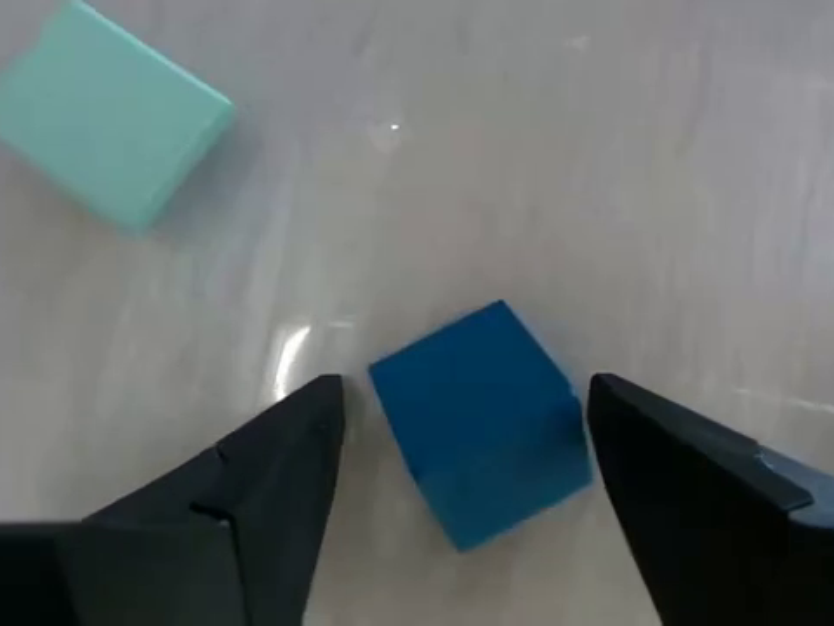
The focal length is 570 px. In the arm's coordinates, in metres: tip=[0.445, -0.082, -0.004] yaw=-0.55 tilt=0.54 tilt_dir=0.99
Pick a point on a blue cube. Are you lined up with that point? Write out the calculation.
Blue cube: at (482, 426)
Where the gripper would land: (481, 404)
Gap right in the picture ≈ -0.001 m
Gap up in the picture ≈ -0.004 m
Picture right, in the arm's axes = (cos(yaw), sin(yaw)) = (cos(-0.55), sin(-0.55)) = (0.853, -0.523)
Picture up, in the arm's axes = (-sin(yaw), cos(yaw)) = (0.523, 0.853)
Move = gap right * picture right + gap up * picture up = -0.001 * (0.853, -0.523) + (-0.004) * (0.523, 0.853) = (-0.003, -0.003) m
Goal = tip + move = (0.445, -0.082) + (-0.003, -0.003) = (0.442, -0.085) m
Length of the move = sqrt((-0.003)^2 + (-0.003)^2) = 0.004 m
Lined up (within 0.02 m)? 0.004 < 0.02, so yes
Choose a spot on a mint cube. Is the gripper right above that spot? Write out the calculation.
Mint cube: at (105, 112)
Where the gripper would land: (481, 404)
Gap right in the picture ≈ -0.067 m
Gap up in the picture ≈ 0.049 m
Picture right, in the arm's axes = (cos(yaw), sin(yaw)) = (cos(-0.55), sin(-0.55)) = (0.853, -0.523)
Picture up, in the arm's axes = (-sin(yaw), cos(yaw)) = (0.523, 0.853)
Move = gap right * picture right + gap up * picture up = -0.067 * (0.853, -0.523) + 0.049 * (0.523, 0.853) = (-0.032, 0.077) m
Goal = tip + move = (0.445, -0.082) + (-0.032, 0.077) = (0.413, -0.005) m
Length of the move = sqrt((-0.032)^2 + 0.077^2) = 0.083 m
Lined up (within 0.02 m)? 0.083 >= 0.02, so no
